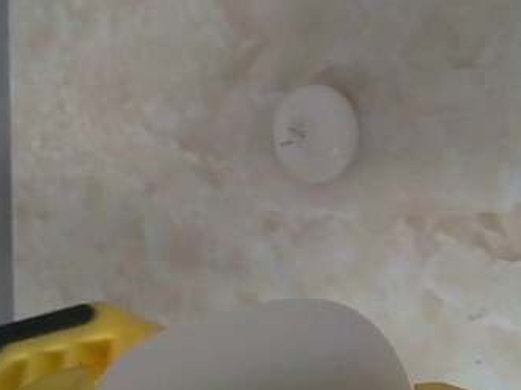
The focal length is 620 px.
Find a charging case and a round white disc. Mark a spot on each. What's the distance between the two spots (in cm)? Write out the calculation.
Charging case: pixel (251, 386), depth ≈ 7.2 cm
Round white disc: pixel (317, 131), depth ≈ 30.8 cm
Difference across the image ≈ 5.7 cm
Depth difference = 30.8 - 7.2 = 23.6 cm
Straight-line distance = √(difference across the image² + depth difference²) = √(5.7² + 23.6²) = 24.3 cm
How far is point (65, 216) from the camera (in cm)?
54.5
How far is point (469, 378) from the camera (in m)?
0.28
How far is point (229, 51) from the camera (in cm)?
38.1
